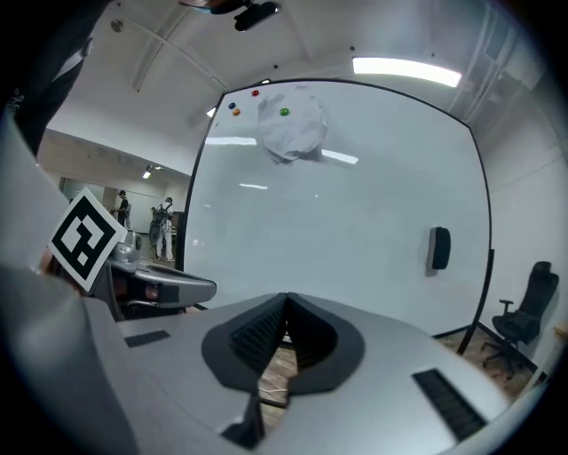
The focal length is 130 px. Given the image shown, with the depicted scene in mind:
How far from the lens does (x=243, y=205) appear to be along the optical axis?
1.224 feet

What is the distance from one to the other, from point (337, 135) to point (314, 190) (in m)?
0.189

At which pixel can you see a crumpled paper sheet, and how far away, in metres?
[295, 130], 0.345 metres

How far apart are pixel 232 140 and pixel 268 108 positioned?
0.169 m

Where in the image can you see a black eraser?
(437, 249)

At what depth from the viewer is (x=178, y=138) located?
2114 mm

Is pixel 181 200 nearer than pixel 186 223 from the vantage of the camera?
No

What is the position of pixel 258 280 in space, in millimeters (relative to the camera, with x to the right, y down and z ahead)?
(-77, 146, 352)

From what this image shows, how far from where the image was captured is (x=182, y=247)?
1.336 feet

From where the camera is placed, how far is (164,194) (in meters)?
3.386

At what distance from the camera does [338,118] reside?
1.100ft

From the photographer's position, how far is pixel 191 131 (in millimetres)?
2295

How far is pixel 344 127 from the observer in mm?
331

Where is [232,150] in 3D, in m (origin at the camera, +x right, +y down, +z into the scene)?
(-0.179, -0.255, 0.393)

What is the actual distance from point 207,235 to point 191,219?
0.096m

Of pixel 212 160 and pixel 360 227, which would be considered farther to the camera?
pixel 212 160

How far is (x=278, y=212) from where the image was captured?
1.158ft

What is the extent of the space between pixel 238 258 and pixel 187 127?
3.628 m

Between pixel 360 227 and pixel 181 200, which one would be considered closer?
pixel 360 227
